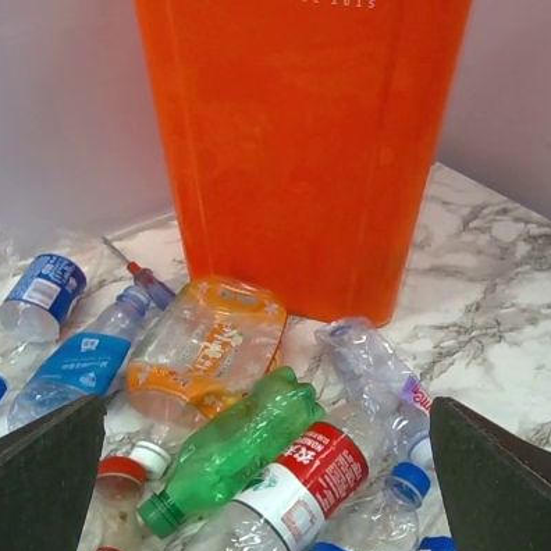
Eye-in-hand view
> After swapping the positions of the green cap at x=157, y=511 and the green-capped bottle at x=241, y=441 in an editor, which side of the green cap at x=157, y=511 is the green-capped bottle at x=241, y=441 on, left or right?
Left
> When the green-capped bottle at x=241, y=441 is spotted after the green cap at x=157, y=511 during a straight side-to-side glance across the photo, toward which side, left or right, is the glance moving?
Right
